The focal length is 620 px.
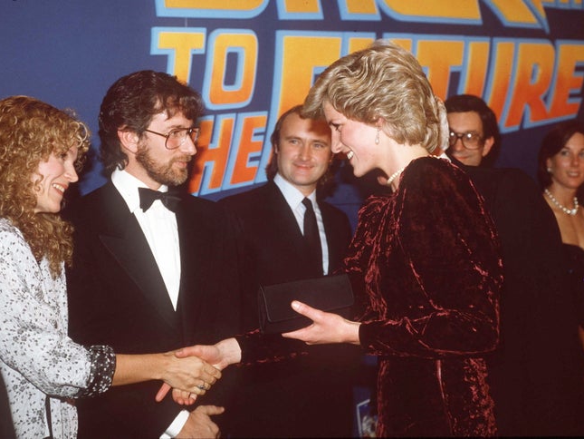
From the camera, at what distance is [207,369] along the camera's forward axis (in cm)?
258

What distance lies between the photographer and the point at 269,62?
3734 mm

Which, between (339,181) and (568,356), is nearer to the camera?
(568,356)

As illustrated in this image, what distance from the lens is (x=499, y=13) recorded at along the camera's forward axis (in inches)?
185

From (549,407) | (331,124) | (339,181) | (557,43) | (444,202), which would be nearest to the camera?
(444,202)

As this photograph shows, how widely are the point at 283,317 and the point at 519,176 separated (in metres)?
1.10

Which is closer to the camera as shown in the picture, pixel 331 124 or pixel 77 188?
pixel 331 124

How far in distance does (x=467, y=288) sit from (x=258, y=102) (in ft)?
7.29

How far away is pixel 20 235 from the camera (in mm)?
2188

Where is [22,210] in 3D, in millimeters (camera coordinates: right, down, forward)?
(-970, -31, 2221)

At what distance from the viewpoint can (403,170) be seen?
6.81 ft

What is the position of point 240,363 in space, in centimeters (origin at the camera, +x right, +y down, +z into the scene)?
(-23, 64, 276)

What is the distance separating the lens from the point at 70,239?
8.07ft

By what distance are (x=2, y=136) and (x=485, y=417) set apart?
1.95 metres

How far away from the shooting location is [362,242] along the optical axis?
7.80 ft

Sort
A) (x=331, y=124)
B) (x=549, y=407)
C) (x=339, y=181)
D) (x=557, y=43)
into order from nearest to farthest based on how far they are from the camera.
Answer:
(x=331, y=124) < (x=549, y=407) < (x=339, y=181) < (x=557, y=43)

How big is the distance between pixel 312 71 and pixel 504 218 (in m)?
1.86

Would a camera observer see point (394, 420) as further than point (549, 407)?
No

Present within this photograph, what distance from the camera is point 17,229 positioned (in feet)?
7.22

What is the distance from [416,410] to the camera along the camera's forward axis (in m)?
2.03

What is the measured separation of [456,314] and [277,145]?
196cm

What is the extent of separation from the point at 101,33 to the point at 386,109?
5.69 feet

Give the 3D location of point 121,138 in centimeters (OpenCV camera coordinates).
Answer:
(-78, -37, 286)
